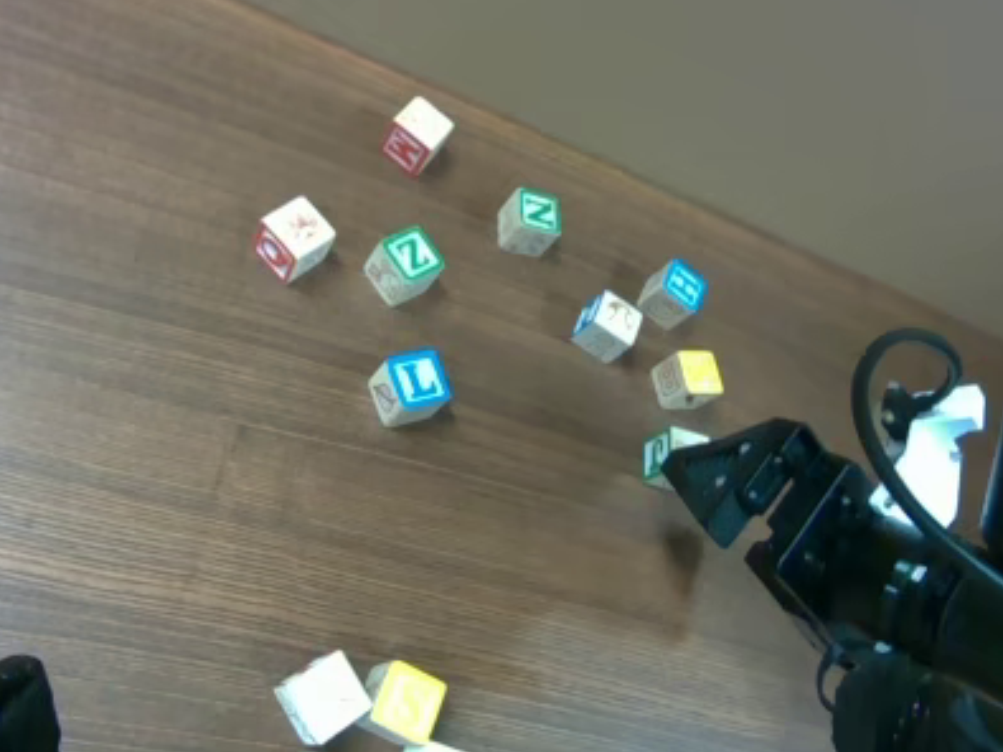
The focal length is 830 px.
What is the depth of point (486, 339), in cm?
51.0
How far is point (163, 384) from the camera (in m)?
0.417
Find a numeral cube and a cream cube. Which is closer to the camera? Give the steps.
Numeral cube: pixel (293, 237), depth: about 44.6 cm
Cream cube: pixel (321, 694), depth: about 36.3 cm
Comparison: 36.3 < 44.6
Answer: cream cube
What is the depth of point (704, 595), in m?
0.505
